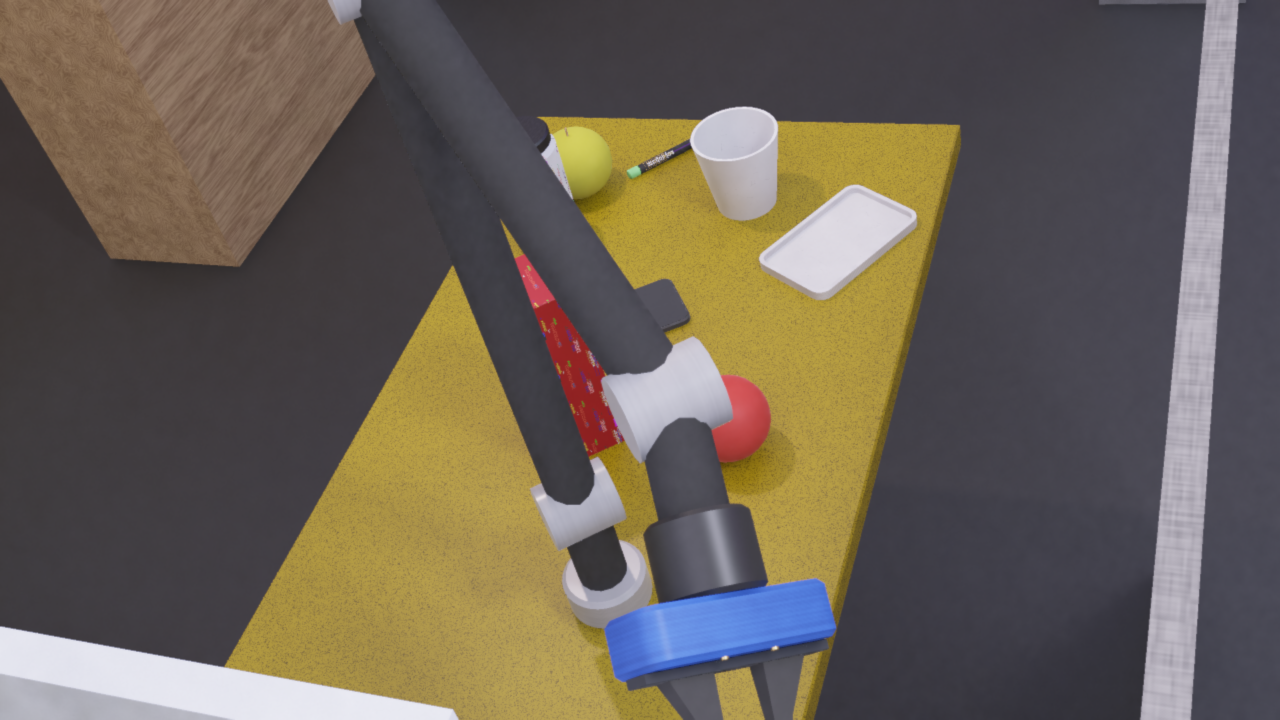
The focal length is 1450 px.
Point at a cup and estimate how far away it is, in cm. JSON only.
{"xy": [742, 176], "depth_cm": 146.8}
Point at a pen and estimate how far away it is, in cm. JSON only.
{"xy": [659, 159], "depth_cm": 161.1}
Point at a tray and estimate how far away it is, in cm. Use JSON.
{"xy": [838, 242], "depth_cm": 146.1}
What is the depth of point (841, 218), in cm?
148.6
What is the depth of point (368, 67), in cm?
331.7
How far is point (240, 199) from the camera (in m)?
2.91
